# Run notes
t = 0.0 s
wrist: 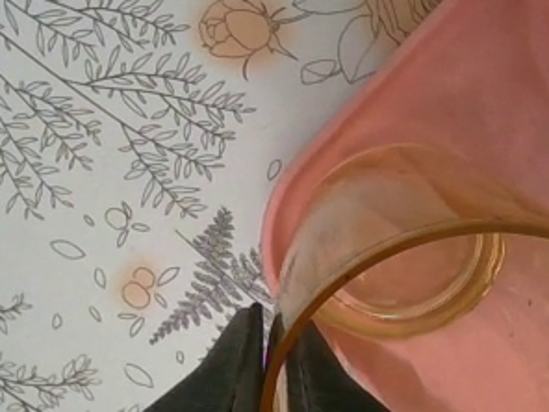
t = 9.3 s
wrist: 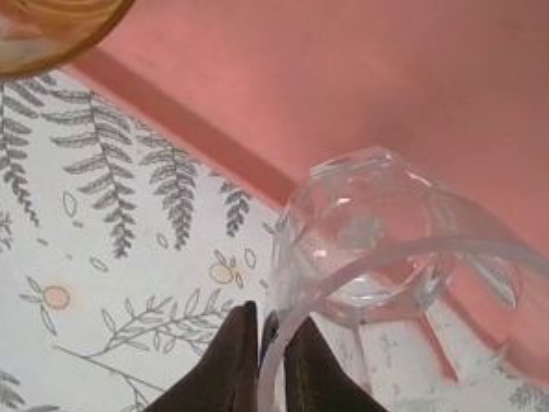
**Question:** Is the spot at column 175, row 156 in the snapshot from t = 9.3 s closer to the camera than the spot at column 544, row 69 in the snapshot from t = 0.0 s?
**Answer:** No

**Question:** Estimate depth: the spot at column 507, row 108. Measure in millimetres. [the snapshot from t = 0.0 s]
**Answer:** 192

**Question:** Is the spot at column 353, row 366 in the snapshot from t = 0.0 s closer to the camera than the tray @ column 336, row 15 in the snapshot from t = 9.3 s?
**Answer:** Yes

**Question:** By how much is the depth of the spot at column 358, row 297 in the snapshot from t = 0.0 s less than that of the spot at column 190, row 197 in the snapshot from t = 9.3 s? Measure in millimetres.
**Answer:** 35

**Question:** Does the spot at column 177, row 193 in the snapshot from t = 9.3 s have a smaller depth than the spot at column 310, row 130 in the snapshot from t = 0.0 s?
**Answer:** No

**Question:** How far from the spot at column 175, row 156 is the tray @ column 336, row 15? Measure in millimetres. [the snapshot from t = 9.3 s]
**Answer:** 66

